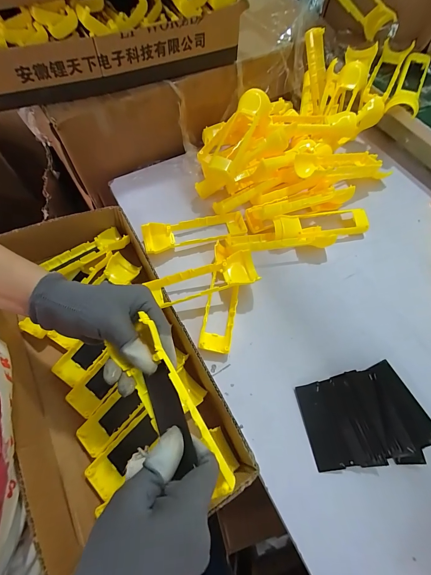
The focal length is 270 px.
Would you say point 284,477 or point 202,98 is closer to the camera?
point 284,477

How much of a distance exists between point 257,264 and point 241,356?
146mm

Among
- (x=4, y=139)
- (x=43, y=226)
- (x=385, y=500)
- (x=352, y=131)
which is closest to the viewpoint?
(x=385, y=500)

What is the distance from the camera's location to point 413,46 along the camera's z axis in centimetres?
52.1

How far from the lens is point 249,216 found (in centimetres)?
44.4

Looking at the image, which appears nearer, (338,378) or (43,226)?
(338,378)

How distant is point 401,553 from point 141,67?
69.2cm

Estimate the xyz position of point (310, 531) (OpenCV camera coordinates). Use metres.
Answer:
(0.100, 0.256, 0.296)

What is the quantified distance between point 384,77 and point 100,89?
53.6 centimetres

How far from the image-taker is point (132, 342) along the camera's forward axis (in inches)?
9.50

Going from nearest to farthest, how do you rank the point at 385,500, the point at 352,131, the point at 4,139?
1. the point at 385,500
2. the point at 352,131
3. the point at 4,139

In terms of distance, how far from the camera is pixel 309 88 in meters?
0.51

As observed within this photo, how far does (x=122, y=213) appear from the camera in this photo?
1.430ft

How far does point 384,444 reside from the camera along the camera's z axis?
32.1cm

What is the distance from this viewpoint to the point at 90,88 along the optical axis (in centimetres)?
38.8

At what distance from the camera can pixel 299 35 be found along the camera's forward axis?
19.55 inches

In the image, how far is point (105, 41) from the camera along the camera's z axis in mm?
348

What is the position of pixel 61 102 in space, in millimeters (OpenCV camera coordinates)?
(-228, -273, 381)

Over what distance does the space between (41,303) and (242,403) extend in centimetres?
25.6

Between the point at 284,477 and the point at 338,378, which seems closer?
the point at 284,477

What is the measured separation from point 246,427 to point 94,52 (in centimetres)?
52.8

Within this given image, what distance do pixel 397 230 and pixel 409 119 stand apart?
203mm

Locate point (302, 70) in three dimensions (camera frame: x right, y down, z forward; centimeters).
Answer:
(16.7, -42.4, 51.8)
